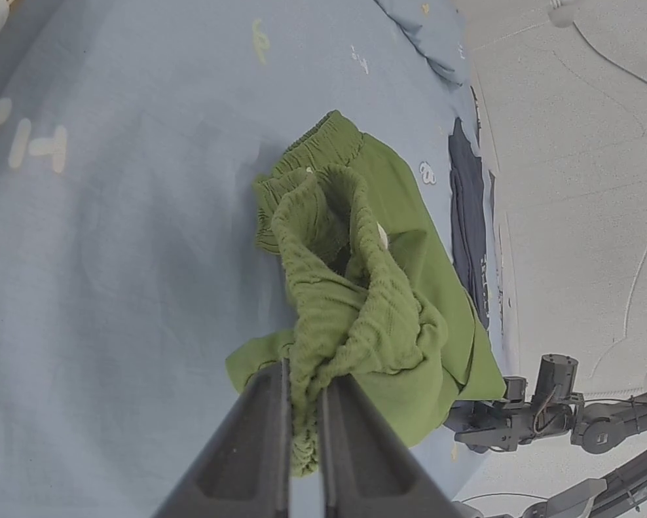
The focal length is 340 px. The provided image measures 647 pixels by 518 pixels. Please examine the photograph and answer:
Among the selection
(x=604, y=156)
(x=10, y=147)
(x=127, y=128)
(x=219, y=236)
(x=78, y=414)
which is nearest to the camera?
(x=10, y=147)

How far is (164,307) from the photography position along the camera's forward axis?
19.5 cm

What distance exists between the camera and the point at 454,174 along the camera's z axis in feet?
2.25

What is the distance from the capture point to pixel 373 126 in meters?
0.43

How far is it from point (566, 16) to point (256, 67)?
51.68 inches

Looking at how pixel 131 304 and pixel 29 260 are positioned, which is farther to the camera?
pixel 131 304

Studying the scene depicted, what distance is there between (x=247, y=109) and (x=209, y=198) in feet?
0.29

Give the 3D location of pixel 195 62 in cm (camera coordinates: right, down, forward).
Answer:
(-9.7, -14.5, 21.7)

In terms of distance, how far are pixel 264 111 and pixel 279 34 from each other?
0.10 m

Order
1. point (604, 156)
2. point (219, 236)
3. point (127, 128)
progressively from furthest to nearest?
1. point (604, 156)
2. point (219, 236)
3. point (127, 128)

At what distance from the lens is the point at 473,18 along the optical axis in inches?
46.70

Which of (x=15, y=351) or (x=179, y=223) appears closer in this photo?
(x=15, y=351)

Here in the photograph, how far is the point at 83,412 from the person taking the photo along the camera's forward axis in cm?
15.1

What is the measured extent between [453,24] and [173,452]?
3.333ft

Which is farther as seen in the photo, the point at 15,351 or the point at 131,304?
the point at 131,304

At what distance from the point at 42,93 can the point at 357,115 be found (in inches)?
13.69

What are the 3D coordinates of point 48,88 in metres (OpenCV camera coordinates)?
(-0.151, -0.087, 0.135)

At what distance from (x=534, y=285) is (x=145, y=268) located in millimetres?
991

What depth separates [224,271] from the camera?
23.2 centimetres

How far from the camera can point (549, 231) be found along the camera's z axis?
34.61 inches

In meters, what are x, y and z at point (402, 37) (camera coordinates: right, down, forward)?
(0.174, -0.455, 0.606)

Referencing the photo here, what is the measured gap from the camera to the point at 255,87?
0.869 feet

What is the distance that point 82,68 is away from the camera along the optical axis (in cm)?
15.0
